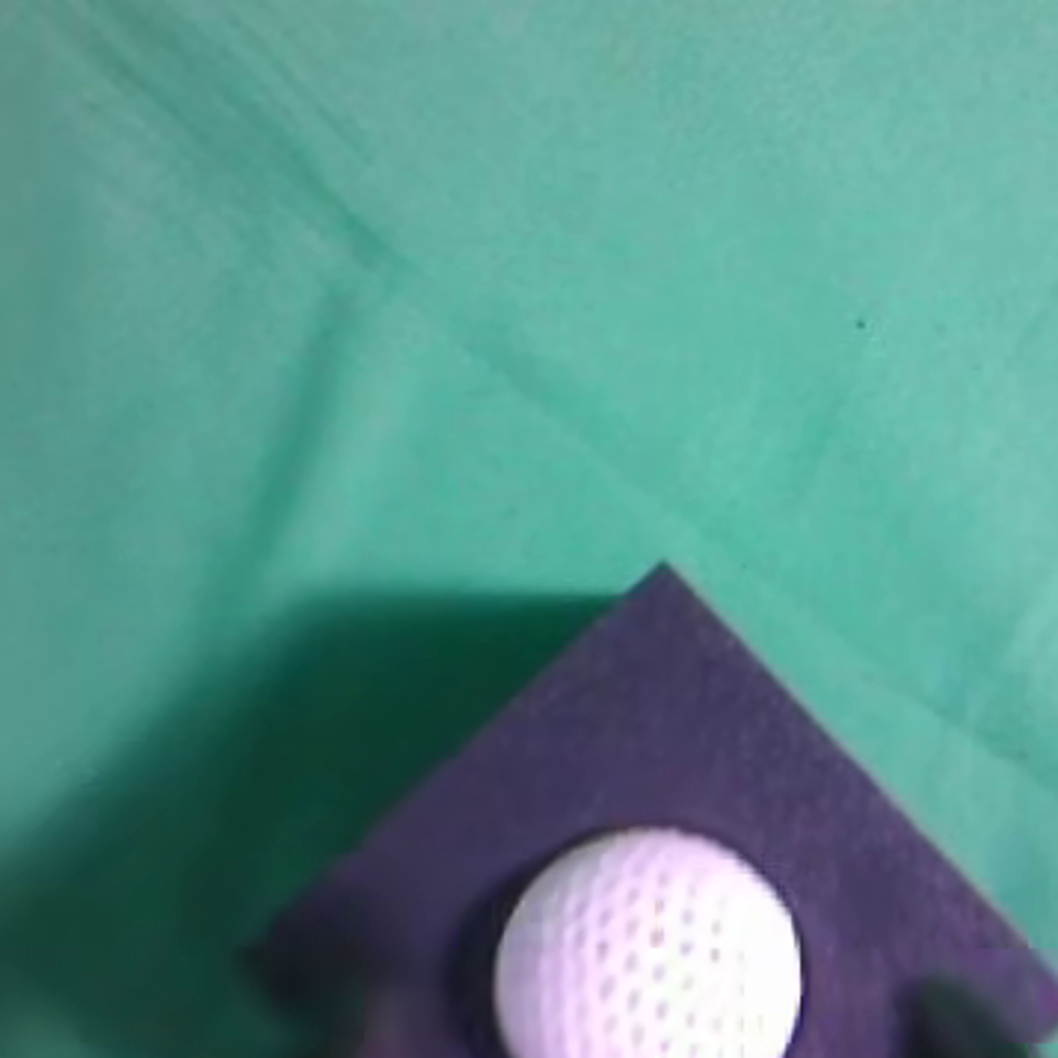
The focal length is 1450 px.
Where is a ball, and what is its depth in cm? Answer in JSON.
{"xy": [650, 982], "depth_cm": 18.0}
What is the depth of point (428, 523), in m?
0.280
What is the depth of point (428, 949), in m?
0.196
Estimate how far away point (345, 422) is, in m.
0.282
